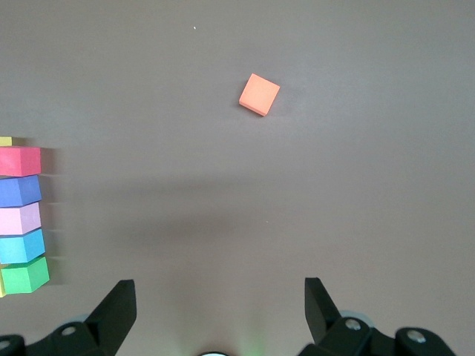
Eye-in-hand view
the orange cube at pixel (259,95) width ... 63 mm
sensor-to-orange cube at pixel (259,95) distance ... 566 mm
